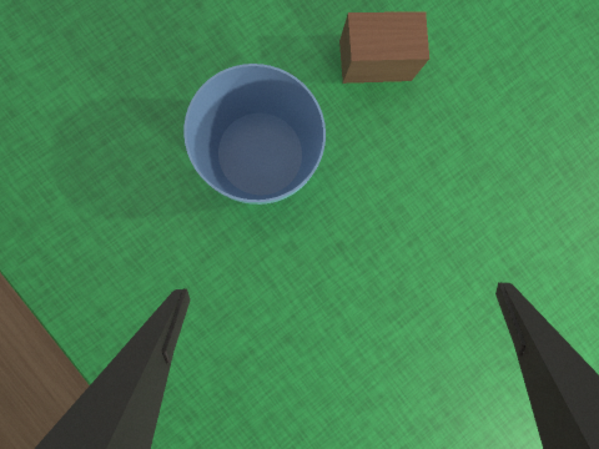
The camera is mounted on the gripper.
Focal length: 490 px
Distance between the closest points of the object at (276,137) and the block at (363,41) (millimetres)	38 mm
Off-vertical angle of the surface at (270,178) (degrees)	90 degrees
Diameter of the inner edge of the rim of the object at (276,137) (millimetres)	70 mm
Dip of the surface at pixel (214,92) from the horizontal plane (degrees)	87 degrees
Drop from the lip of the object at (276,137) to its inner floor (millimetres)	61 mm
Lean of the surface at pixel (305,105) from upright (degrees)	4 degrees
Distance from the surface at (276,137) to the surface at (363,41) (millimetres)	81 mm
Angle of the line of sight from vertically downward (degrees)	3 degrees
